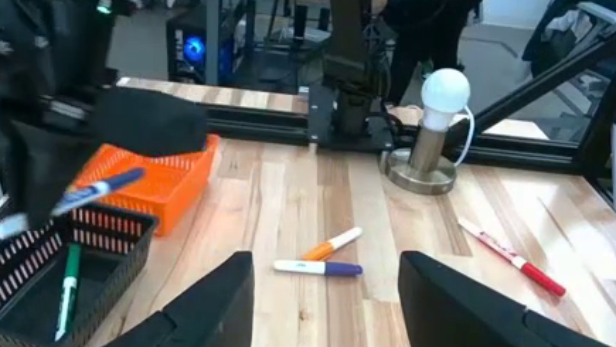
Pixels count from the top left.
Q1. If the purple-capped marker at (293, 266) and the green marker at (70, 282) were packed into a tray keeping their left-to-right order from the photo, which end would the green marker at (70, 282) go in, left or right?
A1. left

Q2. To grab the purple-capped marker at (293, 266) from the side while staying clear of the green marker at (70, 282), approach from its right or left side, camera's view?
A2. right

